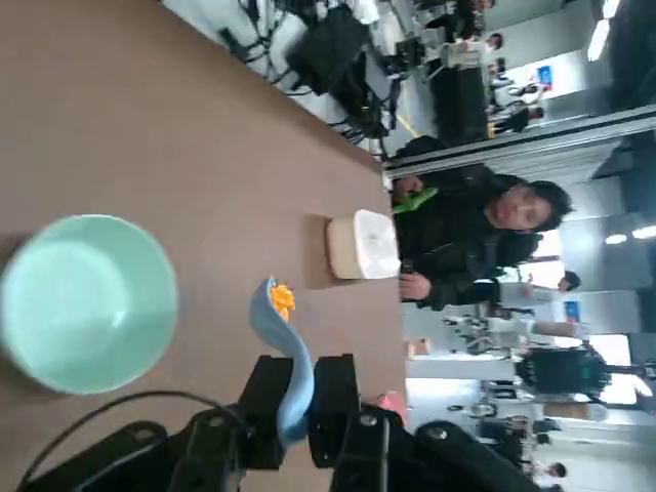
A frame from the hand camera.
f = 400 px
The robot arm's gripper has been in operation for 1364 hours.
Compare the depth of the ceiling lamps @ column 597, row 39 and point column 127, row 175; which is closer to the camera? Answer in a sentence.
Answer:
That would be point column 127, row 175.
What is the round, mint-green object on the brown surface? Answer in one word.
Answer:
Bowl
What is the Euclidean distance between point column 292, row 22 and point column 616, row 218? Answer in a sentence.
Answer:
My estimate is 7.06 m.
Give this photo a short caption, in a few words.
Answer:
Robot gripper holding a blue spoon
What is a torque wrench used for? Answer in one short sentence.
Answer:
It tightens bolts or nuts to a specific torque.
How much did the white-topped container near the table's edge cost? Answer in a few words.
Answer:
Can't tell from the photo
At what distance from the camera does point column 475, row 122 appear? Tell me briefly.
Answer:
Maybe 5.91 m.
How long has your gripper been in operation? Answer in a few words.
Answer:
1364 hours
